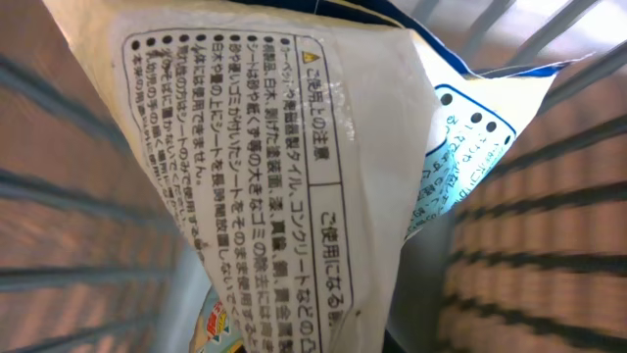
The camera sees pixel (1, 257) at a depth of 122 mm.
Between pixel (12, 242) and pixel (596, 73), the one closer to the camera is pixel (12, 242).
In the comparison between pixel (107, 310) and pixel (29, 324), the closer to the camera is pixel (29, 324).
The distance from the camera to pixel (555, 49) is 183 mm.
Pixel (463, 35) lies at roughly 197 mm from the camera.
